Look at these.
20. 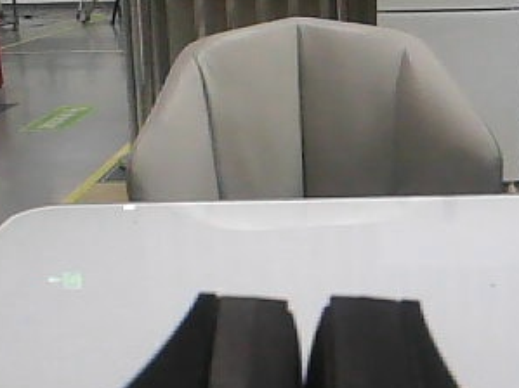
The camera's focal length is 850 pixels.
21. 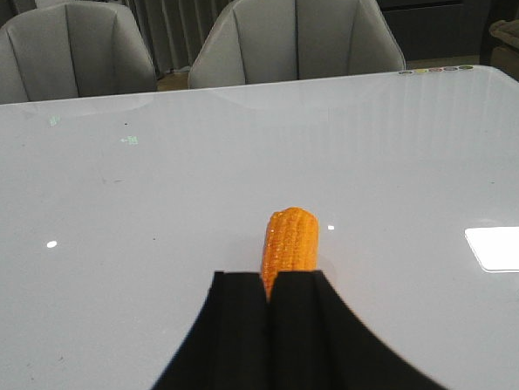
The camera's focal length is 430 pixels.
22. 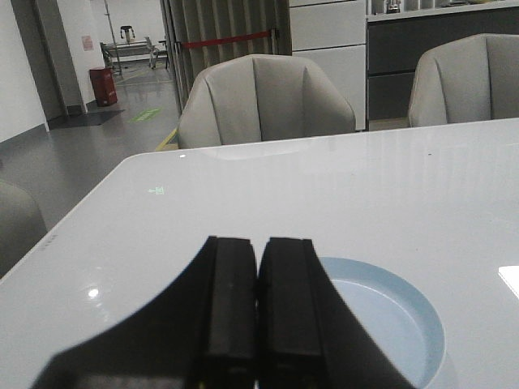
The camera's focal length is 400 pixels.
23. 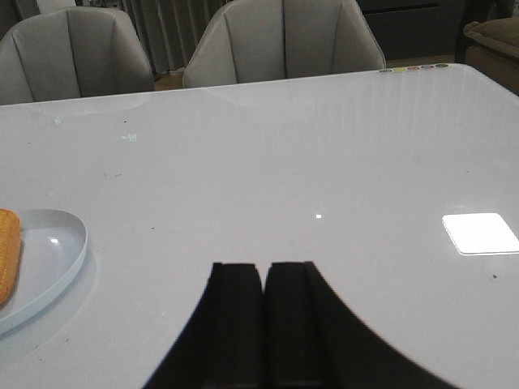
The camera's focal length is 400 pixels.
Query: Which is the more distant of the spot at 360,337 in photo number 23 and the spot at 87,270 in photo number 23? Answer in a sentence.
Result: For the spot at 360,337 in photo number 23 versus the spot at 87,270 in photo number 23, the deeper object is the spot at 87,270 in photo number 23.
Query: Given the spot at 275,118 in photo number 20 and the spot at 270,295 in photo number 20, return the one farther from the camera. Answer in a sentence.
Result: Comparing the spot at 270,295 in photo number 20 and the spot at 275,118 in photo number 20, the more distant object is the spot at 275,118 in photo number 20.
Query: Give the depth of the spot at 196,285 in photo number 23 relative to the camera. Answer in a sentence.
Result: Judging by eye, the spot at 196,285 in photo number 23 is 35.8 cm from the camera.
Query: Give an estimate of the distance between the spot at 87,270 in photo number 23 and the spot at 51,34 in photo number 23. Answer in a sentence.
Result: Measured in 3D, the distance from the spot at 87,270 in photo number 23 to the spot at 51,34 in photo number 23 is 100.9 cm.
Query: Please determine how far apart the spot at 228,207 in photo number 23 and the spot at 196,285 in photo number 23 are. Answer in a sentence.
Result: The 3D distance between the spot at 228,207 in photo number 23 and the spot at 196,285 in photo number 23 comes to 12.4 cm.
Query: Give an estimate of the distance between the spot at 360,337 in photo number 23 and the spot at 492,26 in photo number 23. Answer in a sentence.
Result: The spot at 360,337 in photo number 23 and the spot at 492,26 in photo number 23 are 174.4 cm apart.
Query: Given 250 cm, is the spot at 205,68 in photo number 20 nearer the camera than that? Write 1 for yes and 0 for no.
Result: 1
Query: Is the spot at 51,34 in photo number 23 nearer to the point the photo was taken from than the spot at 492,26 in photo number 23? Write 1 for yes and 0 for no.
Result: 1
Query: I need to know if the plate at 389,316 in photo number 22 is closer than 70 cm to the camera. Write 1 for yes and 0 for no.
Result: 1
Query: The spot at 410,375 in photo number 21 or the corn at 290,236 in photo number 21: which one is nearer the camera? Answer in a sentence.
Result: When the spot at 410,375 in photo number 21 and the corn at 290,236 in photo number 21 are compared by distance to the camera, the closer is the spot at 410,375 in photo number 21.
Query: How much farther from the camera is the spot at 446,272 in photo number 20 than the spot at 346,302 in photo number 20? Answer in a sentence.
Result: The depth of the spot at 446,272 in photo number 20 minus the depth of the spot at 346,302 in photo number 20 comes out to 58.3 cm.
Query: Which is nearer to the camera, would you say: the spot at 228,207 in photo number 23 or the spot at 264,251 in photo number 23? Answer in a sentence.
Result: Of the two, the spot at 228,207 in photo number 23 and the spot at 264,251 in photo number 23, the one nearest the camera is the spot at 264,251 in photo number 23.
